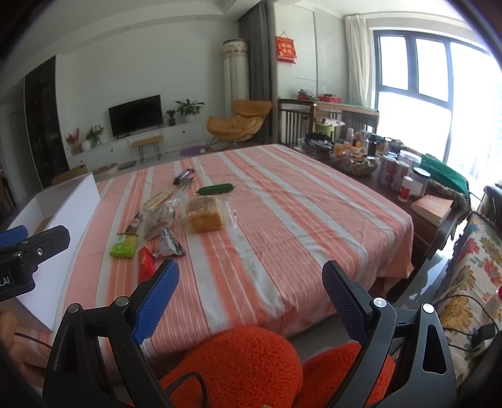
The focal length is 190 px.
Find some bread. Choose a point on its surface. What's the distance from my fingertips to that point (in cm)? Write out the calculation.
Where the fingertips would meet: at (250, 260), depth ≈ 12.9 cm
Bread: at (203, 210), depth ≈ 35.8 cm
Forward = object depth − fingertip depth = 35.8 − 12.9 = 22.9 cm
Right of the fingertips ≈ -8.6 cm
Down from the fingertips ≈ -3.1 cm
Total distance = √(forward² + right² + down²) = √(22.9² + (-8.6)² + (-3.1)²) = 24.7 cm
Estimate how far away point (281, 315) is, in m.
0.243
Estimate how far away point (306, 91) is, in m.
2.219
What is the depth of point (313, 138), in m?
1.010
